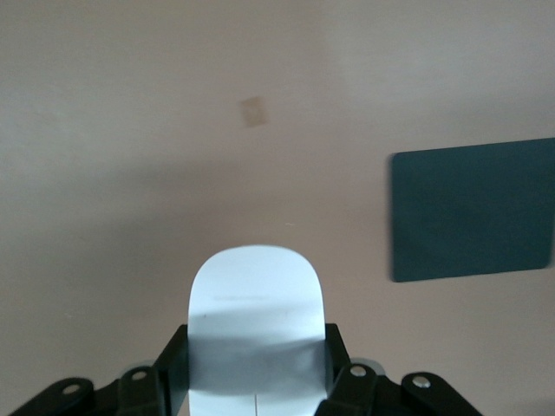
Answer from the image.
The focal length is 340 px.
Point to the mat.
[472, 208]

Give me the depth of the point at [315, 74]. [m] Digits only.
0.354

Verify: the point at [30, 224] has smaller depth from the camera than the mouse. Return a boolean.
False

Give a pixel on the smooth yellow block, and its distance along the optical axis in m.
No smooth yellow block in this image

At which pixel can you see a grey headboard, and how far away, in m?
Not in this picture

